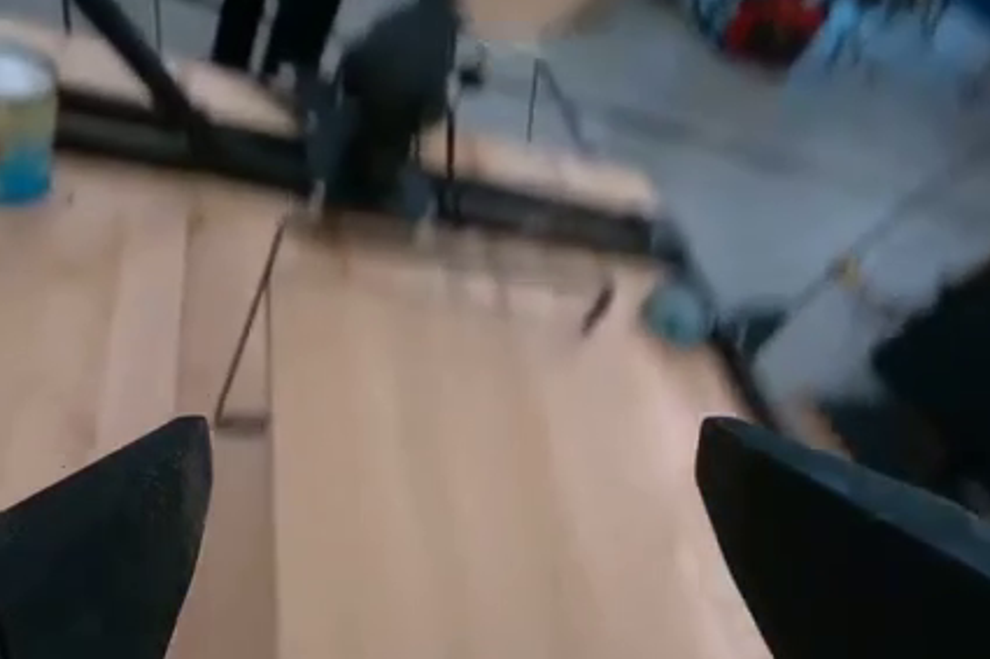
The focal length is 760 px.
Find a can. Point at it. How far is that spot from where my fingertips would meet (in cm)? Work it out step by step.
Where the fingertips would meet: pixel (468, 444), depth ≈ 10.9 cm
Can: pixel (5, 75), depth ≈ 50.9 cm
Ahead = object depth - fingertip depth = 50.9 - 10.9 = 40.0 cm
Right of the fingertips ≈ -27.3 cm
Down from the fingertips ≈ -18.0 cm
Total distance = sqrt(ahead^2 + right^2 + down^2) = sqrt(40.0^2 + (-27.3)^2 + (-18.0)^2) = 51.7 cm
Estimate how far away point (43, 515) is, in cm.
7.4
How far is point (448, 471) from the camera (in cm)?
35.2
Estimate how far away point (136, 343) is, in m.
0.518
